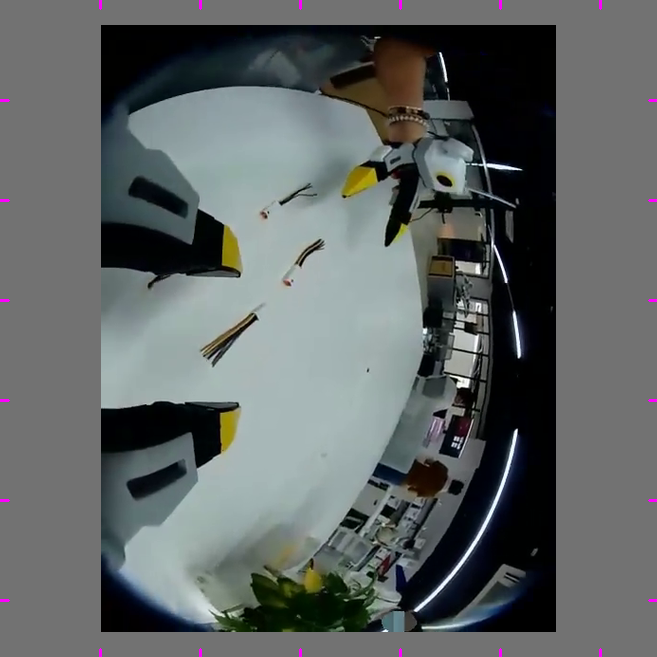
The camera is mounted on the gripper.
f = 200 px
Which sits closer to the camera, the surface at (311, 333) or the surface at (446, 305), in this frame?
surface at (311, 333)
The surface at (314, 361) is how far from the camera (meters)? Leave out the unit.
0.291
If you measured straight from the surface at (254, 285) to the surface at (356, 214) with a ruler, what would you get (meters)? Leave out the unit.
0.250
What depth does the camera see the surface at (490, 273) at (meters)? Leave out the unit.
4.288
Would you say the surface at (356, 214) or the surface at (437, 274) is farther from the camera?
surface at (437, 274)
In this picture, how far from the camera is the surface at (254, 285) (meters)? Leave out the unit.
0.192
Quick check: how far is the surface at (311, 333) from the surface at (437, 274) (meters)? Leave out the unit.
5.082
